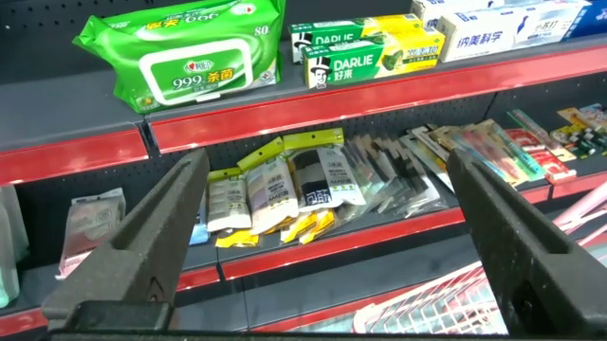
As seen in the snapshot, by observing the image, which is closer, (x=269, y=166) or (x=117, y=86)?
(x=117, y=86)

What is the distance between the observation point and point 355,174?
728 mm

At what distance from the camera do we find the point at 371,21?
423 millimetres

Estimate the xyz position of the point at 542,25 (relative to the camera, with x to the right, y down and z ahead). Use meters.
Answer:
(0.343, -0.209, 0.439)

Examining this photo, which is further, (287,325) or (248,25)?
(287,325)

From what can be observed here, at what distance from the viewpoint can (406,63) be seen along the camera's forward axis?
0.41 meters

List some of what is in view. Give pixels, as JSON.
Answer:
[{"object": "red wire basket", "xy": [446, 294]}]

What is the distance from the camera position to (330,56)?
371mm

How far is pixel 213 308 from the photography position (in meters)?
0.95

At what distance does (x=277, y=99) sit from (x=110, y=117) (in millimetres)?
205

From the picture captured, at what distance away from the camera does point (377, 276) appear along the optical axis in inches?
38.78

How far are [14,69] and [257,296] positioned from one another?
796mm

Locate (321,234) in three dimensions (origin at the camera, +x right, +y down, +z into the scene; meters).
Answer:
(0.042, 0.139, 0.682)

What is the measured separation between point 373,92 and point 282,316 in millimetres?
769

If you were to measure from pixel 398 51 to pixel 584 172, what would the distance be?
2.493ft

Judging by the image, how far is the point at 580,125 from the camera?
931 millimetres

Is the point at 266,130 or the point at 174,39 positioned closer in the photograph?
the point at 174,39

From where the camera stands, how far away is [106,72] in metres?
0.45
